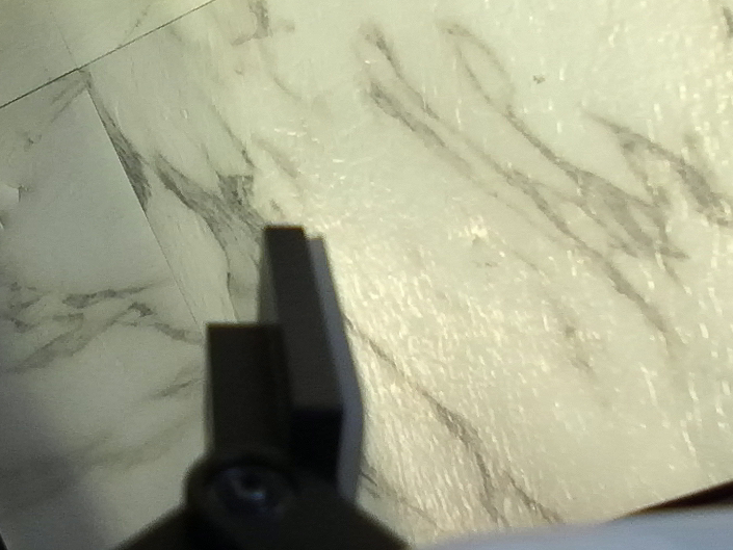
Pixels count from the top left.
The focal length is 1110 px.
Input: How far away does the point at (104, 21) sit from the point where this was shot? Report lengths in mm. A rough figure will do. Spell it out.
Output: Five hundred forty-six millimetres
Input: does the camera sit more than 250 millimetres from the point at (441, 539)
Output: Yes
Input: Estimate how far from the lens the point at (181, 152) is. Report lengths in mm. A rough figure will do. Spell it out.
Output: Five hundred fifty-six millimetres
